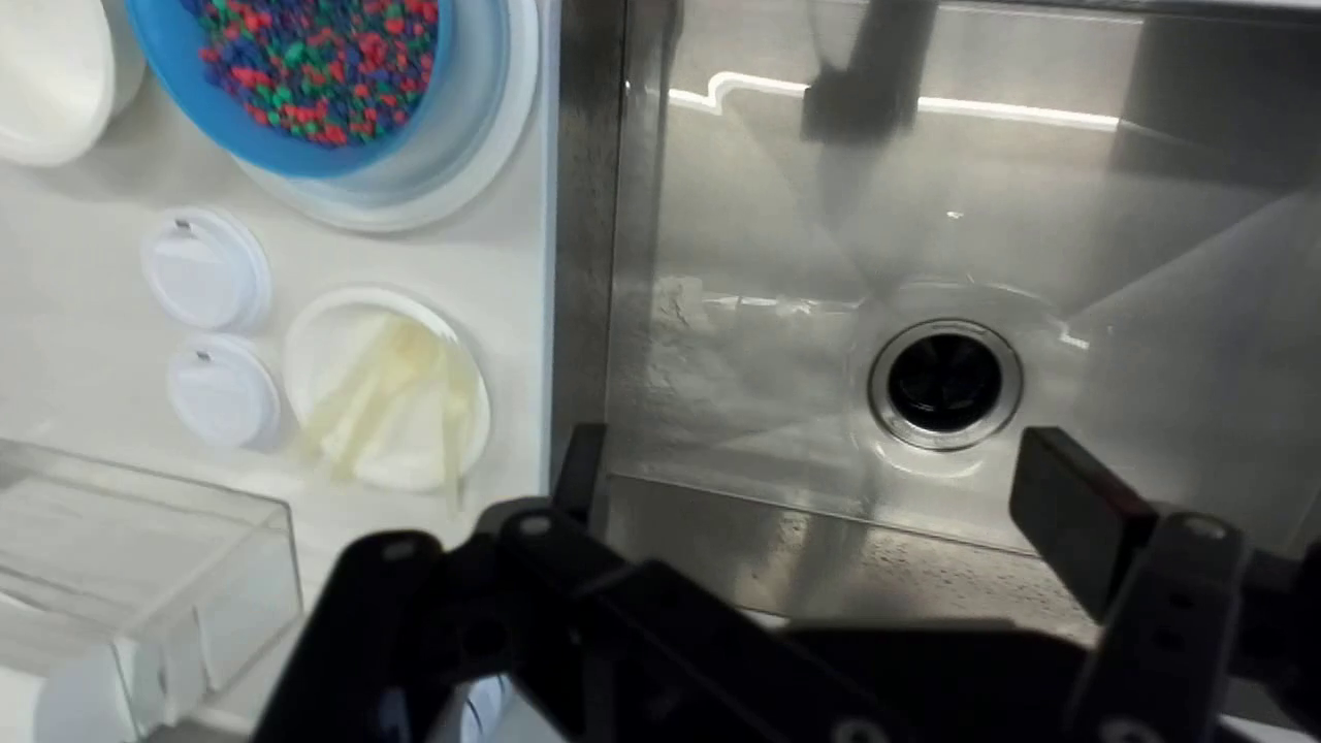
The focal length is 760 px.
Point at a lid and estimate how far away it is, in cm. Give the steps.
Position in the image: (203, 259)
Endpoints: (143, 269), (268, 269)
Apparent size = 268 - 143 = 125 px
Actual size ≈ 8.8 cm
Distance from the camera = focal length * actual size / apparent size = 760 * 8.8 / 125 = 53.5 cm
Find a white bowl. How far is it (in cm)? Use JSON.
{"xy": [70, 55], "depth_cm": 46.4}
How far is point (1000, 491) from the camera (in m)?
0.641
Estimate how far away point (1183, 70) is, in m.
0.501
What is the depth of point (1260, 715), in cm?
49.2
